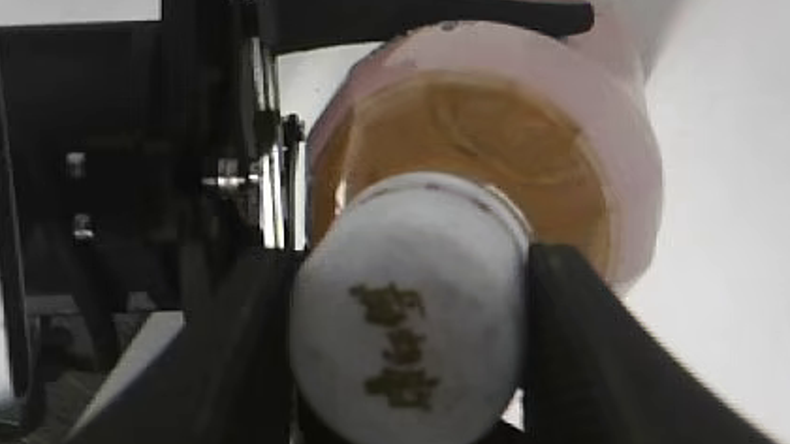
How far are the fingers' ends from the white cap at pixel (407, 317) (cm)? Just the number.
1.7
